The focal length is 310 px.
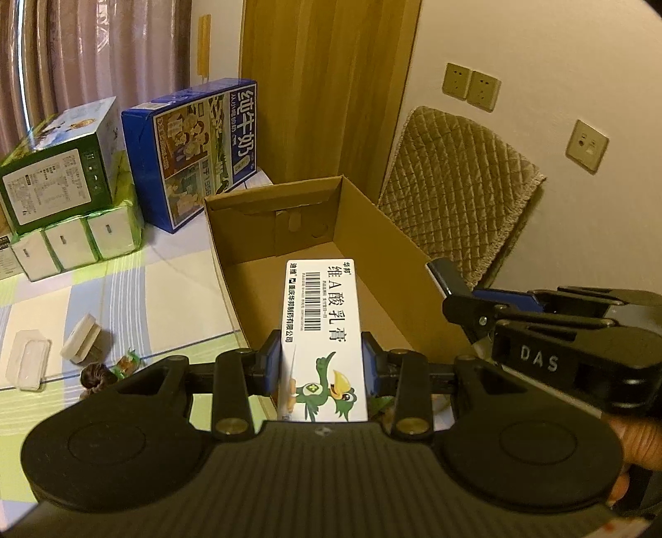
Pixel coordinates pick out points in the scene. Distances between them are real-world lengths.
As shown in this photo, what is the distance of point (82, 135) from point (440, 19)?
0.88m

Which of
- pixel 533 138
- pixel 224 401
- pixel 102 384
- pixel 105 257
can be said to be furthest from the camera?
pixel 533 138

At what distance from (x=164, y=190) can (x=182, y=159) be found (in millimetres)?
61

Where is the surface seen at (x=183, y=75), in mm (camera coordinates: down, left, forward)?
(-846, 638, 1106)

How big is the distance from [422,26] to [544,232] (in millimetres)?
659

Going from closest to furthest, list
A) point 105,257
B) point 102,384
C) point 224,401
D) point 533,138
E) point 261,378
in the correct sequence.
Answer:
1. point 224,401
2. point 261,378
3. point 102,384
4. point 105,257
5. point 533,138

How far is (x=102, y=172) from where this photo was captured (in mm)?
361

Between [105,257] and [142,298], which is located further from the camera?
[105,257]

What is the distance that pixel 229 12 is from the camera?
1.766ft

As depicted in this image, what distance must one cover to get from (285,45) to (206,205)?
0.47 meters

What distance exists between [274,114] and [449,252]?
0.56 m

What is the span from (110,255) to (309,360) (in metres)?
0.48

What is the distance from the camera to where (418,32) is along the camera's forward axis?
0.69m

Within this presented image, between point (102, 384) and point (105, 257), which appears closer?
point (102, 384)

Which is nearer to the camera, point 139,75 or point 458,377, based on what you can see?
point 458,377

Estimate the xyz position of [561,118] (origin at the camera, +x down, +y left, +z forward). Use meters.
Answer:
(-0.310, -0.509, 0.459)

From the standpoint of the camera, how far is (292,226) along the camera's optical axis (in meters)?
0.47

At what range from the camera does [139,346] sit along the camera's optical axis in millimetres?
348

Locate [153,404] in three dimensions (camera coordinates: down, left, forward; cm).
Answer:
(3.5, 4.2, 6.2)

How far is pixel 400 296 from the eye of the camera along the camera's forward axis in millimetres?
401

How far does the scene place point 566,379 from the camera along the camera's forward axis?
0.09 meters

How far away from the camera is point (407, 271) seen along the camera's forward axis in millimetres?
373

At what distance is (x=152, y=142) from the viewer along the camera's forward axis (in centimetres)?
39.4
